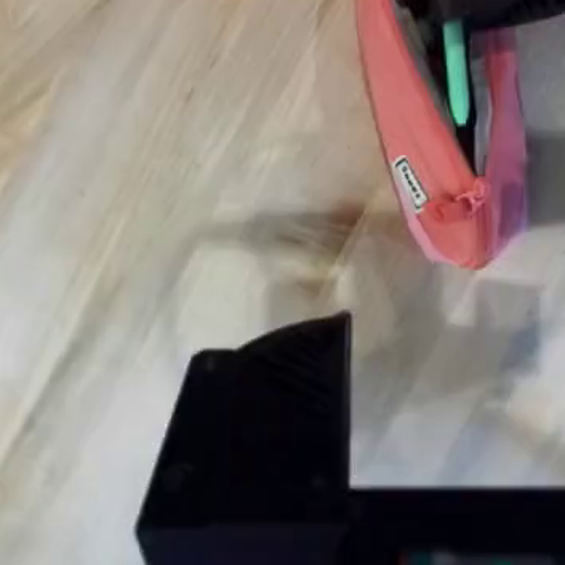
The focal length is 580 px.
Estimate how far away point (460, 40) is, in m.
0.311
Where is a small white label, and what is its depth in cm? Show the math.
Position in the image: (405, 175)
Opposite edges: (396, 161), (422, 207)
Size in the image = sqrt((422 - 396)^2 + (207 - 161)^2) = 53 px
Physical size: about 3.3 cm
Depth = focal length * physical size / size in the image = 580 * 3.3 / 53 = 36.1 cm
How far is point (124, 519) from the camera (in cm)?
41.6
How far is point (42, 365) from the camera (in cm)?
41.2
